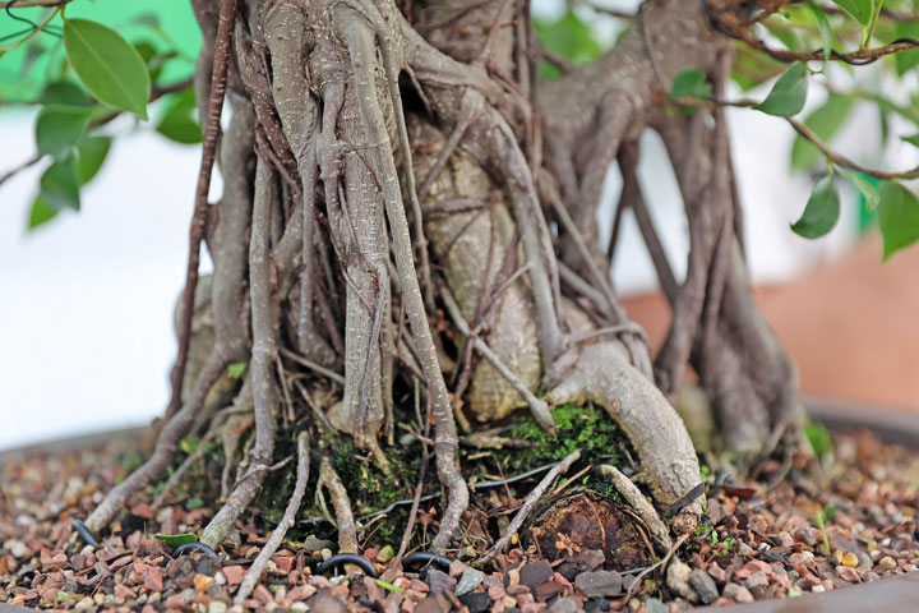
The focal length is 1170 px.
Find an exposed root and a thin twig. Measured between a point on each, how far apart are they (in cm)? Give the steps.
Exposed root: pixel (258, 362), depth ~ 44.7 cm
Thin twig: pixel (281, 526), depth ~ 41.2 cm
Offset in the image plane ~ 5.8 cm
Depth offset = 44.7 - 41.2 = 3.5 cm
Straight-line distance = sqrt(offset in the image plane**2 + depth offset**2) = sqrt(5.8**2 + 3.5**2) = 6.8 cm
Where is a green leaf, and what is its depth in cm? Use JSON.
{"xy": [107, 65], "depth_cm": 41.7}
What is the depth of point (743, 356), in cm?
56.3
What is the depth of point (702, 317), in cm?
55.8
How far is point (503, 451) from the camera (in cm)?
44.3
